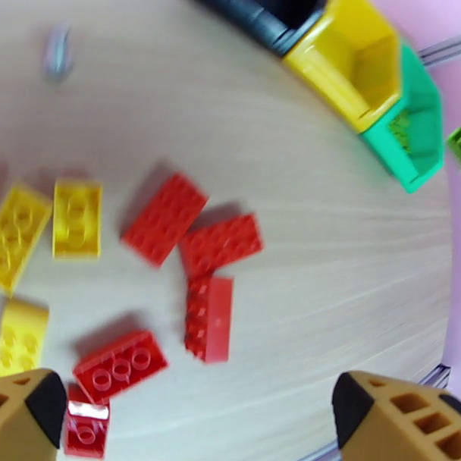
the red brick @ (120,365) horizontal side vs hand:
left
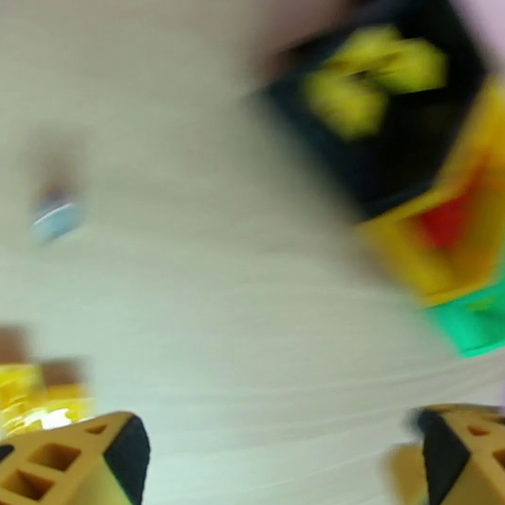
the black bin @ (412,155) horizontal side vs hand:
right
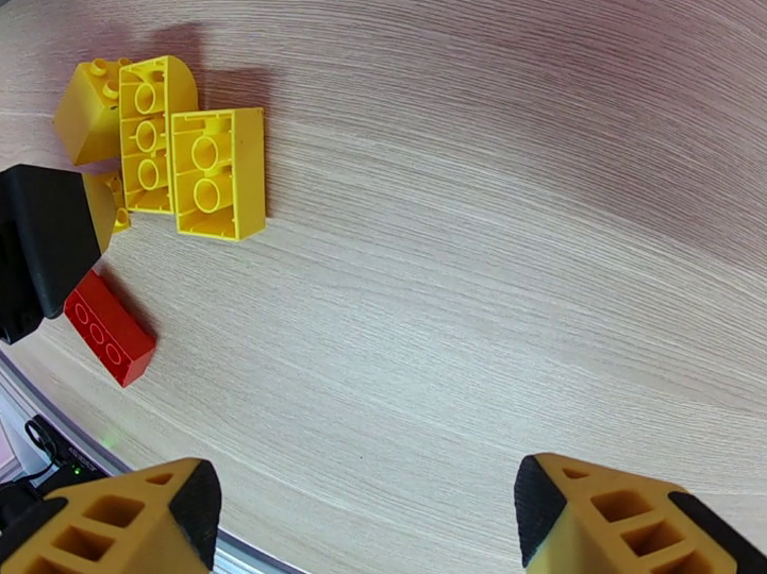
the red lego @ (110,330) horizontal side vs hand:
left
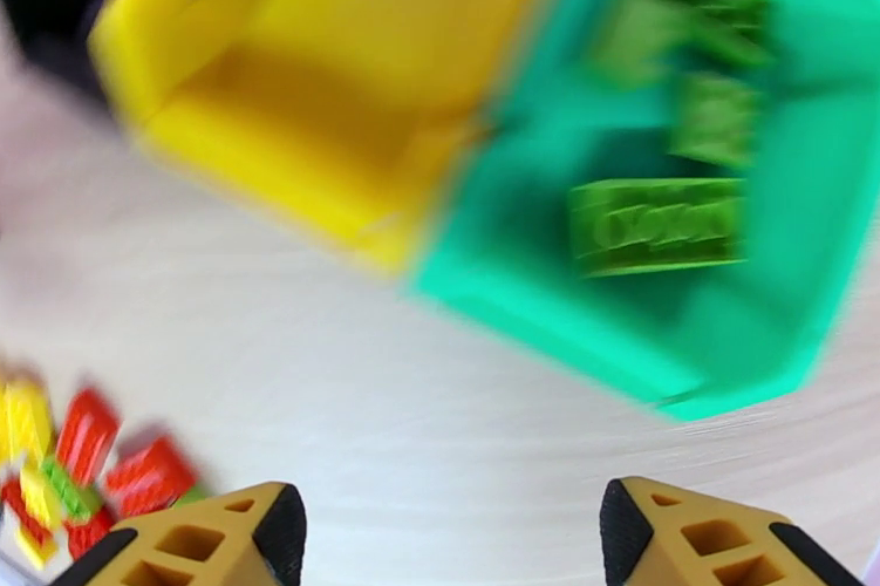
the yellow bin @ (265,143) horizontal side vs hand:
left
